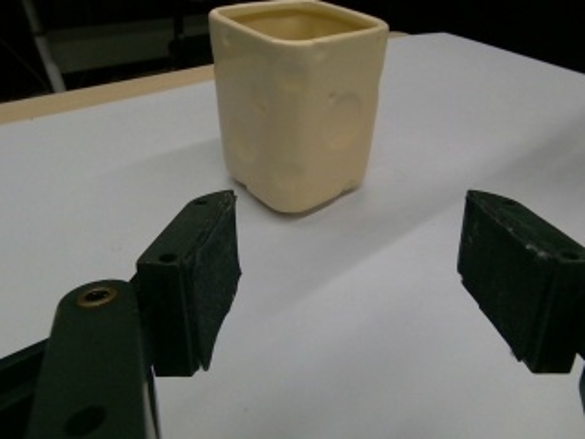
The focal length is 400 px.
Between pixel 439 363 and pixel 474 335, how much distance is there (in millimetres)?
26

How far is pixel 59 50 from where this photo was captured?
4.729 feet

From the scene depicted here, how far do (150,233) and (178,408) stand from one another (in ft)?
0.376

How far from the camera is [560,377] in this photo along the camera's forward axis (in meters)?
0.172

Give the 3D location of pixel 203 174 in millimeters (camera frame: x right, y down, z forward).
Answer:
(-64, -33, 298)

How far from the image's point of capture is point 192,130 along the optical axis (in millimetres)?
351

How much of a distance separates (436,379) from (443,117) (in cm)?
28.4

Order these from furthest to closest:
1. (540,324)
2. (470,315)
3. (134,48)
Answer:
(134,48) > (470,315) > (540,324)

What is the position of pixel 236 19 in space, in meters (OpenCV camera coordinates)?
(-0.033, -0.119, 0.239)

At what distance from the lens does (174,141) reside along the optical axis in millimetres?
336

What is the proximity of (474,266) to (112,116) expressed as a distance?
0.360 metres

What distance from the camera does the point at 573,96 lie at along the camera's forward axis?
1.428ft

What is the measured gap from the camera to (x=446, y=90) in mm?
438

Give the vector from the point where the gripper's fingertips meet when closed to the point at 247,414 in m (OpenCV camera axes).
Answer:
(-0.037, 0.072, 0.050)

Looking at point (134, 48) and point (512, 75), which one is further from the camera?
point (134, 48)

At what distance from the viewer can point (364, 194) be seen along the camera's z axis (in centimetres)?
28.0

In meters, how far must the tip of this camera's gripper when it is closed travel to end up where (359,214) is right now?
0.153

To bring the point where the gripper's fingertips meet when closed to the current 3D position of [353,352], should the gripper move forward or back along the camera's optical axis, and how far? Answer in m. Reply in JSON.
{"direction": "forward", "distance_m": 0.071}

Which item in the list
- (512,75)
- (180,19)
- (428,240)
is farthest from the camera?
(180,19)

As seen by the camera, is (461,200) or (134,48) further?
(134,48)

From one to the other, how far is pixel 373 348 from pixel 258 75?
147mm

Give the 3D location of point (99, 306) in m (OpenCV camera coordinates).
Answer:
(-0.033, 0.015, 0.072)

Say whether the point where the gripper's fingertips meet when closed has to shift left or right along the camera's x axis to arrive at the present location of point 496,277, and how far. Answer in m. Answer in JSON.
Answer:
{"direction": "right", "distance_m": 0.028}

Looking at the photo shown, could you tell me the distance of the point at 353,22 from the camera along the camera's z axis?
0.236 meters

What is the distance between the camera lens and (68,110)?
41.3 cm

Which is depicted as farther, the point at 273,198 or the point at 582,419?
the point at 273,198

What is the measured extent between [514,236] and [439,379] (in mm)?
116
